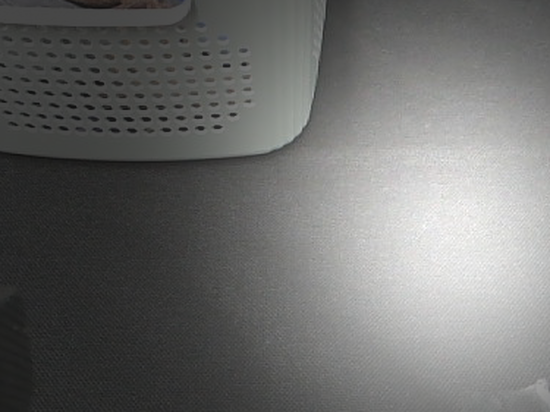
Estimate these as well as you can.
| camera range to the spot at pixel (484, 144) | 46.7 cm. |
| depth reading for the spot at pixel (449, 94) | 49.5 cm. |
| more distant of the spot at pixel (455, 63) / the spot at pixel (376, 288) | The spot at pixel (455, 63). |
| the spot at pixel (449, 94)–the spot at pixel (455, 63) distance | 3.2 cm. |
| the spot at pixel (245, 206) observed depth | 44.7 cm. |
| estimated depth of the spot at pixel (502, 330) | 38.9 cm. |
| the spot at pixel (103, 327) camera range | 40.4 cm. |
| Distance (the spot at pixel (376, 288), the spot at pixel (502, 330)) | 7.1 cm. |
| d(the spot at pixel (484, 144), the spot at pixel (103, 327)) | 26.0 cm. |
